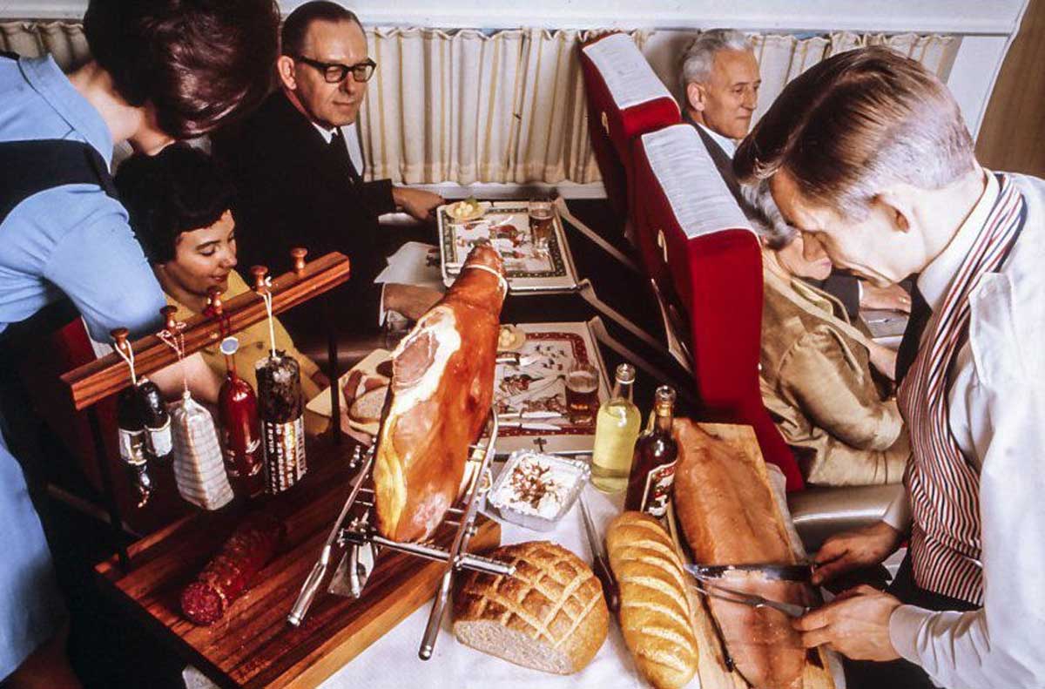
| pixel (81,221) compared to pixel (458,331), nearer | pixel (458,331) |
| distance from the whole ham on stand at (428,440) to the hanging sausage at (280,402) | 35cm |
| depth reading for the whole ham on stand | 174cm |
| the hanging sausage at (280,402) depth | 197cm |
| sensor-to-pixel (262,22) distance | 223cm |
| distance camera to pixel (286,449) | 204cm |
